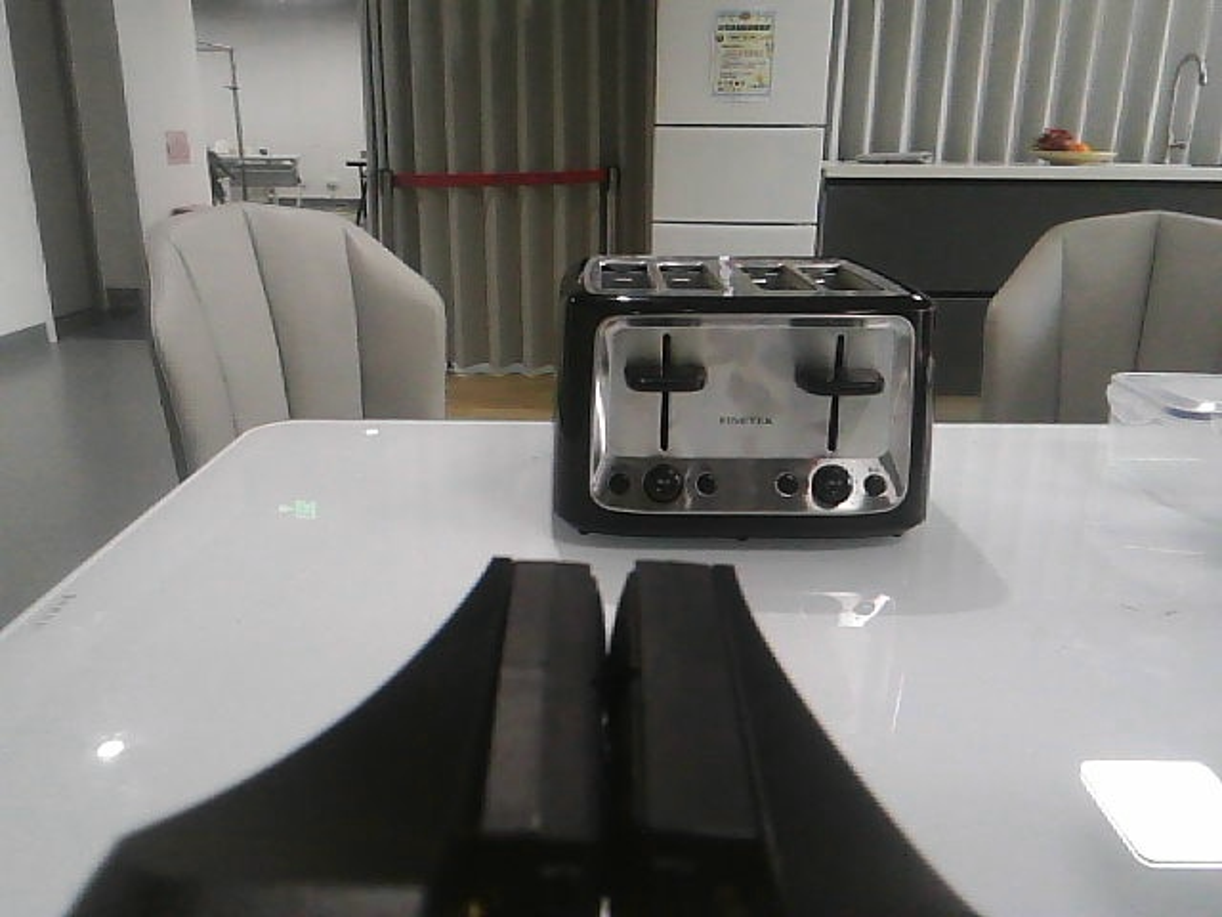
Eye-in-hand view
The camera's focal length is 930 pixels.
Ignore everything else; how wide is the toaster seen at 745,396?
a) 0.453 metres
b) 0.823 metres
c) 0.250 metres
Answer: c
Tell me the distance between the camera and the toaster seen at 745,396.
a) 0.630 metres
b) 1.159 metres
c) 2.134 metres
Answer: a
